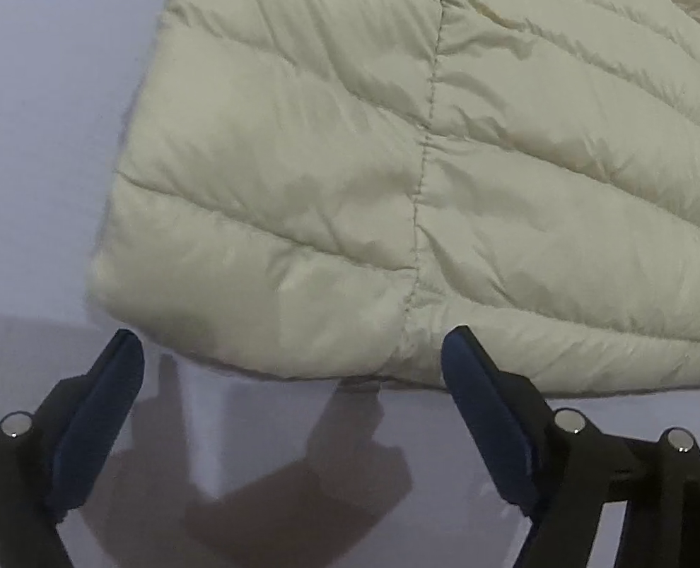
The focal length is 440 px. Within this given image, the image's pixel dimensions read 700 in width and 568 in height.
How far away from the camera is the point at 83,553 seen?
112mm

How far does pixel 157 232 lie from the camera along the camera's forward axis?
0.323 feet

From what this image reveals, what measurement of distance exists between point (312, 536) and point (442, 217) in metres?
0.12

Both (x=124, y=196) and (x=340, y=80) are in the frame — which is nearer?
(x=124, y=196)

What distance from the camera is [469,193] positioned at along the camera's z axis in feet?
0.44

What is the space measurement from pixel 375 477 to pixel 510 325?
2.78 inches

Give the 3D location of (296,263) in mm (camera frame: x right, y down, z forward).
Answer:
(-14, -5, 114)

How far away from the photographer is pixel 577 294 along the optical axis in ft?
0.44

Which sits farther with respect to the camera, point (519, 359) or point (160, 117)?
point (519, 359)

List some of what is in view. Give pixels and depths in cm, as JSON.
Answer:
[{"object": "cream quilted puffer jacket", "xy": [439, 114], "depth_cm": 13.5}]

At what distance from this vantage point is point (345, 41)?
0.392ft

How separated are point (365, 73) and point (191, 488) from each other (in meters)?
0.15

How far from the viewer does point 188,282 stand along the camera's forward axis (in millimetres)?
104

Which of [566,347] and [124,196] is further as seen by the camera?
[566,347]

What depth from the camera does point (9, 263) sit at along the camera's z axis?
123 millimetres

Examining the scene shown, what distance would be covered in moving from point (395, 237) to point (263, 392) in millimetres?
67

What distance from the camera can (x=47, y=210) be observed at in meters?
0.13

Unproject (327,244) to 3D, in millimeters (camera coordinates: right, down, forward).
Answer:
(-6, -11, 118)
